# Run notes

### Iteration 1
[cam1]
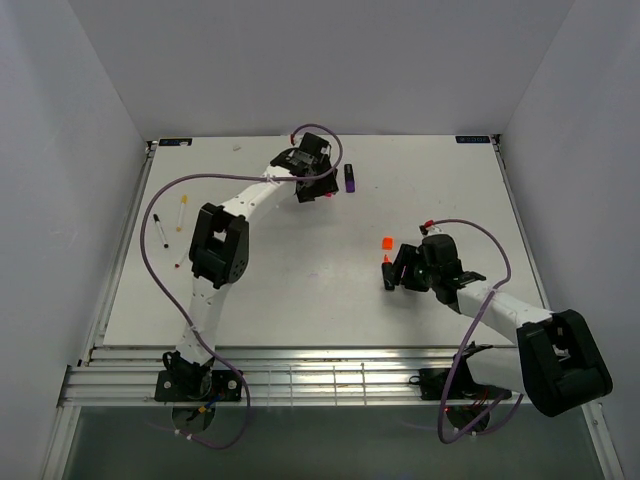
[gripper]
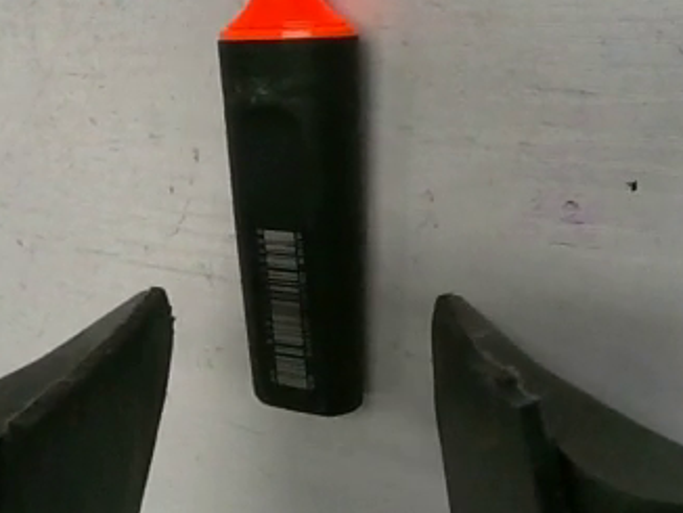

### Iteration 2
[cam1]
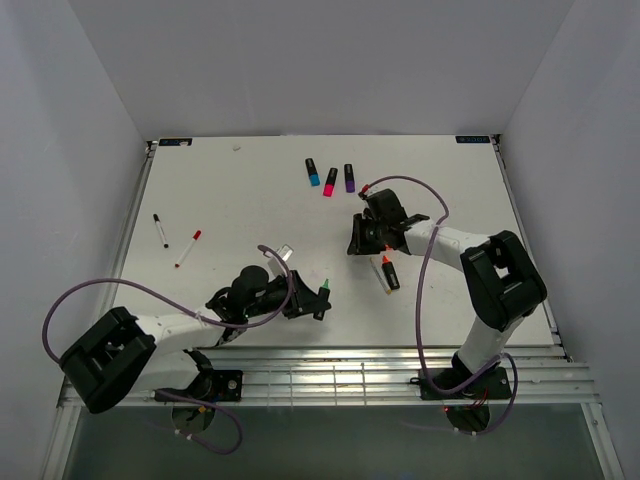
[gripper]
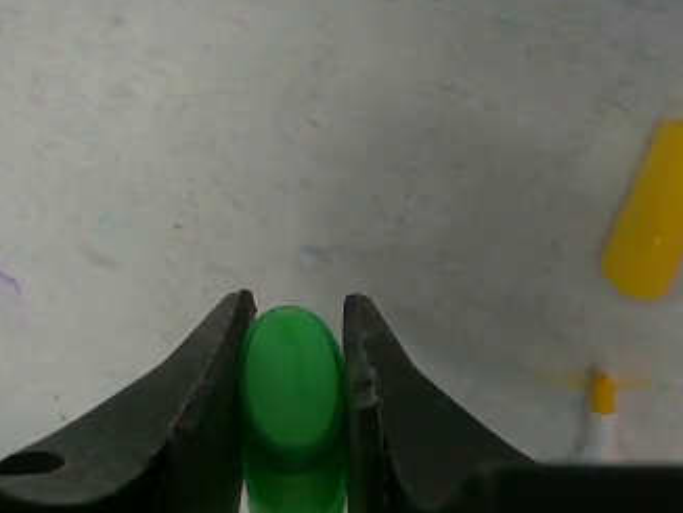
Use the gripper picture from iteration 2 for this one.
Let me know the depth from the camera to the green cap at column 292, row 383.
13.0 cm

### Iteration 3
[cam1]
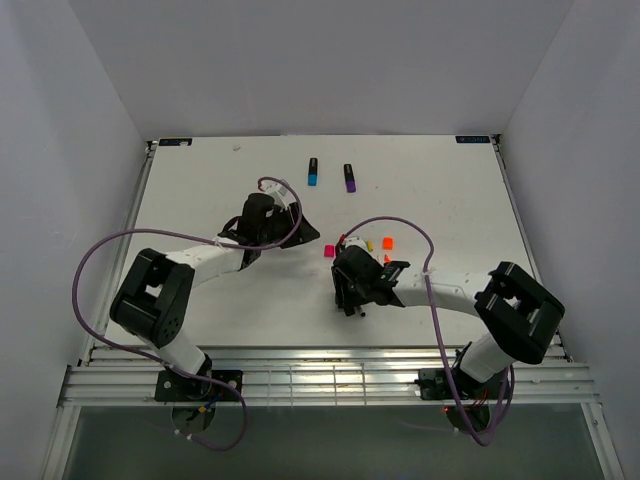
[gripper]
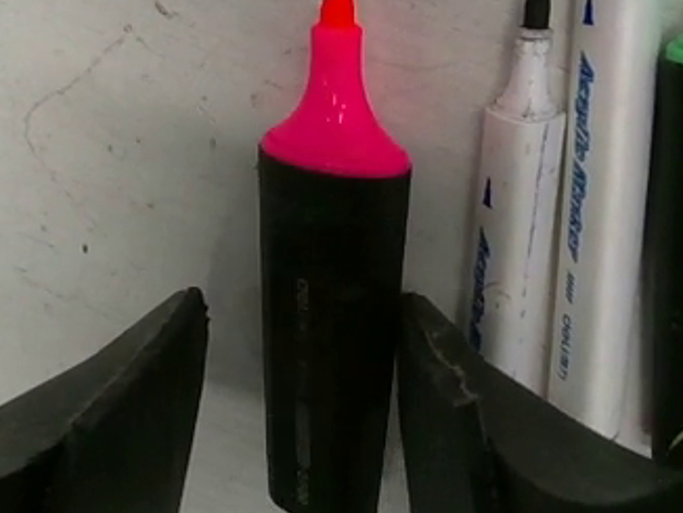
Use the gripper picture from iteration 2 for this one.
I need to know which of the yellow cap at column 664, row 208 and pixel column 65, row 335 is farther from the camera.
pixel column 65, row 335
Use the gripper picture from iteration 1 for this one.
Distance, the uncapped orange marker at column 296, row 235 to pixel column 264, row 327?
2.2 cm
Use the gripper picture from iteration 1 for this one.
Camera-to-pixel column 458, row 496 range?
12.5 cm
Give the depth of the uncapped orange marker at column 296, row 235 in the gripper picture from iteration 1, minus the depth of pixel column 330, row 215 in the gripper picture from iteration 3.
2.3 cm
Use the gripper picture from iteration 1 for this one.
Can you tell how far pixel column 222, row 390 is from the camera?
18.7 cm
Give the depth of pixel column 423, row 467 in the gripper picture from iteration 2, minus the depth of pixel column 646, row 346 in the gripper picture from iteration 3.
-6.8 cm
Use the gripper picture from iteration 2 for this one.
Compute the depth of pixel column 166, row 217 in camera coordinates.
19.2 cm
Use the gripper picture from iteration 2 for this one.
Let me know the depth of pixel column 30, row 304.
21.8 cm
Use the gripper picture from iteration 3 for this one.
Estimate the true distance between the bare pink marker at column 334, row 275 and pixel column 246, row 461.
6.0 cm
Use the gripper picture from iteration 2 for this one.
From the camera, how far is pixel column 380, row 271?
17.5 cm
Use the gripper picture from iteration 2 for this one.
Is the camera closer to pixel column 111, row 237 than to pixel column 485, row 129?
no
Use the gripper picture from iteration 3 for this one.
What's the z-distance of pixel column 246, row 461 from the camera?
17.4 cm
